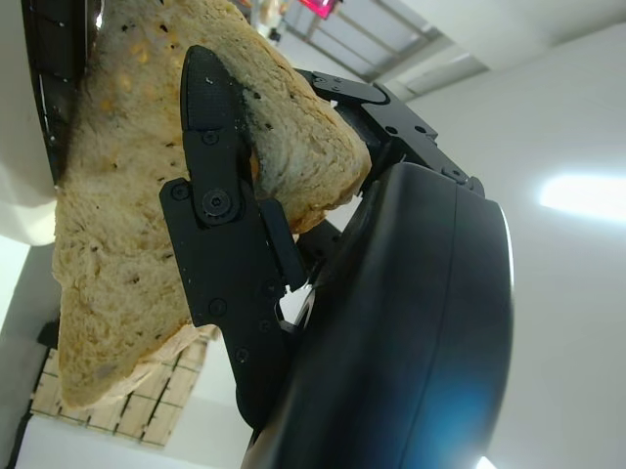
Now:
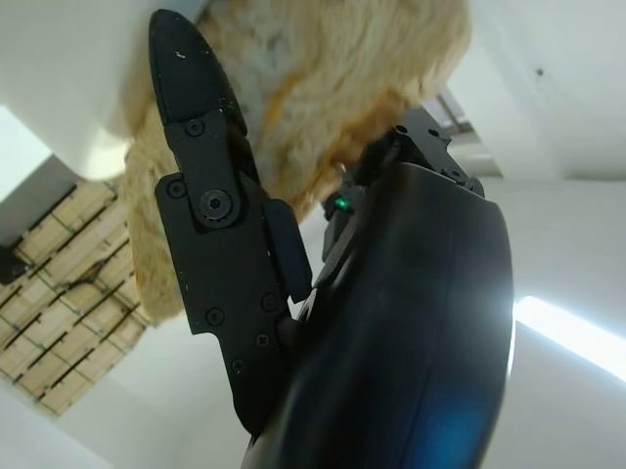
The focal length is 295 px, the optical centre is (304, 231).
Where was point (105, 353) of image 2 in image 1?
[181, 378]
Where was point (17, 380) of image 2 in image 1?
[115, 430]
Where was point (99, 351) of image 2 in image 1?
[175, 378]
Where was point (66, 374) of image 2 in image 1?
[155, 409]
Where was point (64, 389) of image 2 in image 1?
[158, 422]
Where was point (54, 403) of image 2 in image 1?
[155, 436]
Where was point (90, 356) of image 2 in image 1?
[169, 385]
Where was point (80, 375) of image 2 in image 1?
[168, 405]
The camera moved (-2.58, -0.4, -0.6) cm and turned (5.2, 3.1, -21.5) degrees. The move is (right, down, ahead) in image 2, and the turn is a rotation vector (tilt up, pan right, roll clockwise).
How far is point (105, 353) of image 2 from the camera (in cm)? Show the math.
In image 1: (181, 378)
Lens distortion: small
With the camera's turn undone = (181, 378) rotated by (-5.2, -3.1, 21.5) degrees = (102, 354)
Parallax in x = 102 − 105 = -3 px, too small to triangulate
Depth ≈ 263.9 cm
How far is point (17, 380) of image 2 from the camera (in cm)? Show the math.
In image 1: (115, 430)
Lens distortion: too large to triangulate
Depth ≈ 266.3 cm
